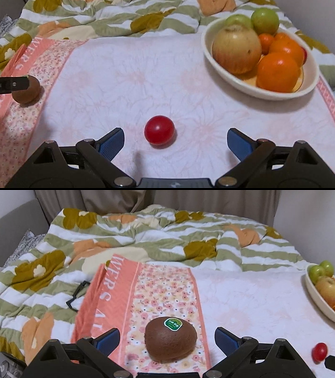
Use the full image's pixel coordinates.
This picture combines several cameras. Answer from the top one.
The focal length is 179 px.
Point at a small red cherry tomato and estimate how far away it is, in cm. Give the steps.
Position in the image: (159, 130)
Edges: (148, 141), (170, 119)
Span in the image = sqrt((170 - 148)^2 + (141 - 119)^2) = 31 px
Physical span: about 3.3 cm
Depth = focal length * physical span / span in the image = 179 * 3.3 / 31 = 19.1 cm
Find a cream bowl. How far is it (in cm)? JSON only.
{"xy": [232, 82], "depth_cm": 21.1}
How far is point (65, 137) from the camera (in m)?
0.20
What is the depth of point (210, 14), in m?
0.77
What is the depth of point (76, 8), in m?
0.82
